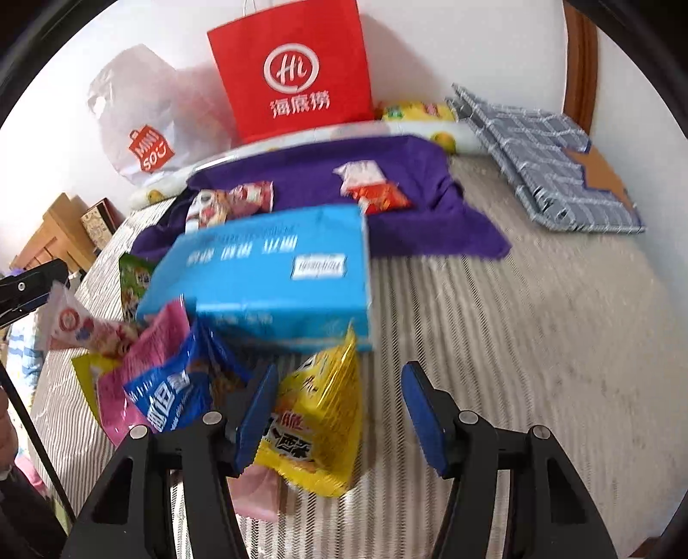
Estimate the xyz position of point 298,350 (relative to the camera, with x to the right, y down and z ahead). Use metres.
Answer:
(-0.025, 0.032, 0.160)

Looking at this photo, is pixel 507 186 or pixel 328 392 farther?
pixel 507 186

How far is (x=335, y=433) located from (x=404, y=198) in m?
0.20

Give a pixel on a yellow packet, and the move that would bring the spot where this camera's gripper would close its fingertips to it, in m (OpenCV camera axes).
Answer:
[318,425], offset (-0.009, 0.013, -0.033)

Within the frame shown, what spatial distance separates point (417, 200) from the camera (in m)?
0.24

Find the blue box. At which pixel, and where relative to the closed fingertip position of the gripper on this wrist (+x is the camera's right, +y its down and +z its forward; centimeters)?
(267, 275), offset (-3.9, -4.9, 0.6)

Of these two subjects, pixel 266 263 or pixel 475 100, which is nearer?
pixel 266 263

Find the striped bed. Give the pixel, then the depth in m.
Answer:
(537, 344), 0.144 m

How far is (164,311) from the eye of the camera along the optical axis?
0.13m

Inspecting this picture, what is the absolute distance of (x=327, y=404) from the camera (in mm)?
95

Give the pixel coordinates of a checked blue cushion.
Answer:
(559, 163)

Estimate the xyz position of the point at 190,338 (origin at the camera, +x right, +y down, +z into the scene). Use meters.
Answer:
(-0.075, 0.020, 0.117)

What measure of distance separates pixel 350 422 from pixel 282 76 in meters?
0.43

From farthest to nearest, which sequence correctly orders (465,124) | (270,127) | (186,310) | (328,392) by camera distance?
(270,127)
(465,124)
(186,310)
(328,392)

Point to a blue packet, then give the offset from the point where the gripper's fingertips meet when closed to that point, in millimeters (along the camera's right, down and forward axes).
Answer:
(171,400), offset (-77, 9, -33)

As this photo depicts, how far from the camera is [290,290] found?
129mm

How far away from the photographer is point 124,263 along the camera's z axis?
0.17 meters

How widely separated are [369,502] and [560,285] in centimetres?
21.9

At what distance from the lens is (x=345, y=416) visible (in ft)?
0.33

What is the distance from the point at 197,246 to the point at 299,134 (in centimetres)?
26.6

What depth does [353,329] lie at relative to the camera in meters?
0.14

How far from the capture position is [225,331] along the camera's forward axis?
0.14m
